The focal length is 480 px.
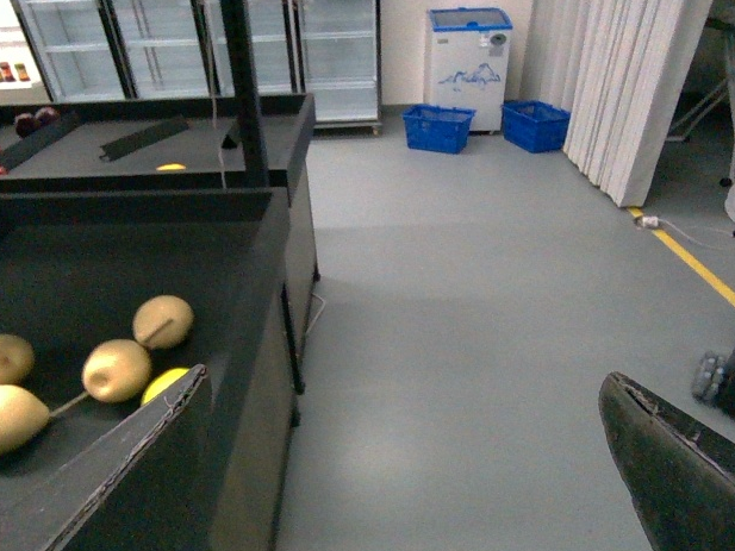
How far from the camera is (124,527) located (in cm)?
7.0

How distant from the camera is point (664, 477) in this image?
0.266ft

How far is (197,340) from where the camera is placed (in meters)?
0.73

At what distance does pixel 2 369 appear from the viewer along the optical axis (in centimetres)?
64.2

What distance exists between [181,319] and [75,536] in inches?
27.59

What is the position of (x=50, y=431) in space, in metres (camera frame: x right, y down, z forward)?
(-0.408, 0.201, 0.601)

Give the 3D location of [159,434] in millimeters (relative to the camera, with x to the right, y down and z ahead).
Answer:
(-34, 26, 78)

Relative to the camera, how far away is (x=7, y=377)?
64.3 centimetres

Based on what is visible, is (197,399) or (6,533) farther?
(197,399)

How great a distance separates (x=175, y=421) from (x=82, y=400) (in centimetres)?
68.4

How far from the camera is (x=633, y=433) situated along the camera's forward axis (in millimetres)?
89

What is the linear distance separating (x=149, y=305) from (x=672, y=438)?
2.451ft

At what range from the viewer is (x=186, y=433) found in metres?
0.09

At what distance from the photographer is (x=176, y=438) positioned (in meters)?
0.08

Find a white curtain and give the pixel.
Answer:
[628,85]

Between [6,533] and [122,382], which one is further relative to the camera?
[122,382]
